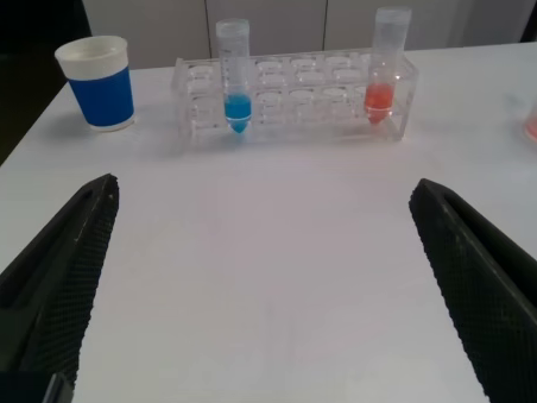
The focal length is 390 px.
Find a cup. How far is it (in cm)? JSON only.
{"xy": [101, 84], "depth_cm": 41.9}
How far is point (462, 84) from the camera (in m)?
0.489
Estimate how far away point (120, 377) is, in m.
0.236
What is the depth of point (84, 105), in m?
0.440
